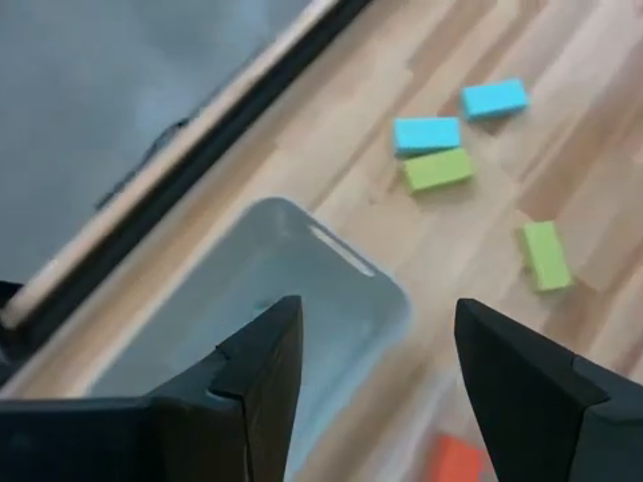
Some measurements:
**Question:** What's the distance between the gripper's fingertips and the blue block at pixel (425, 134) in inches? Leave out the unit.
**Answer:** 12.6

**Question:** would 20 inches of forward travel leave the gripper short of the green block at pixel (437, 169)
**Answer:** nope

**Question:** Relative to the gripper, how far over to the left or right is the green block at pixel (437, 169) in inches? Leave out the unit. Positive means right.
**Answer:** 2.6

